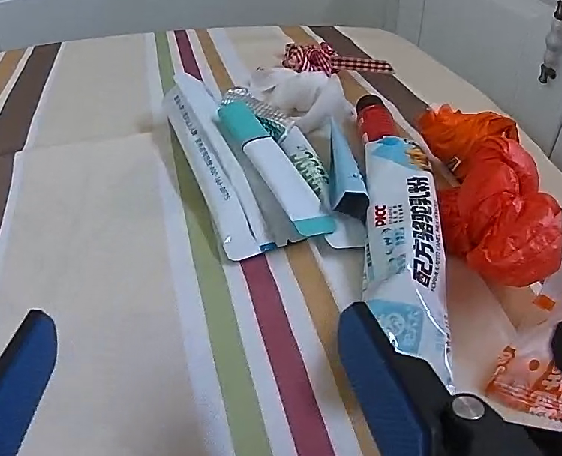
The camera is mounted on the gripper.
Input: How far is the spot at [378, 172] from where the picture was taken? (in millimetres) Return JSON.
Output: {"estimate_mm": 220}
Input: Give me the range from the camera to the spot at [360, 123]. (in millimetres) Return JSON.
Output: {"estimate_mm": 275}
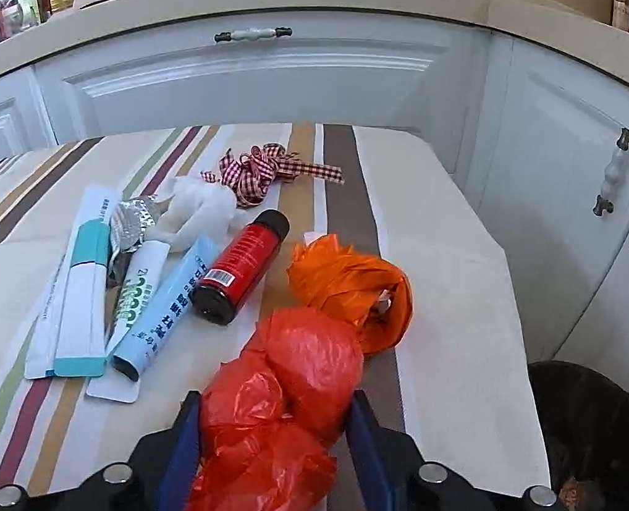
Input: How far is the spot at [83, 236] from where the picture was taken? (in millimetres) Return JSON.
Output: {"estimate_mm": 177}
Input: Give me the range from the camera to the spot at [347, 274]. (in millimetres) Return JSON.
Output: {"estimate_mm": 143}
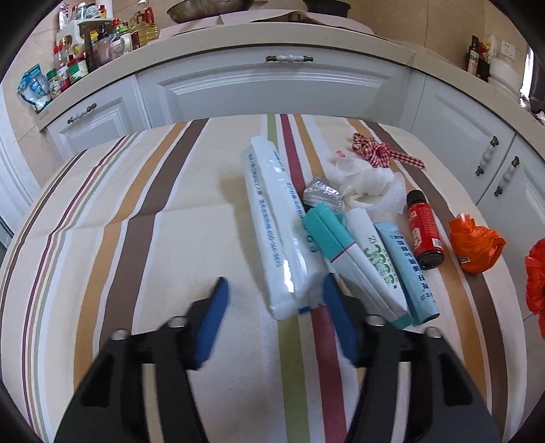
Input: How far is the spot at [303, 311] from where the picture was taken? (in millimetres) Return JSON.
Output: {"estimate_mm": 113}
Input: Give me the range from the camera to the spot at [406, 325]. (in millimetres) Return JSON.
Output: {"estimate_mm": 96}
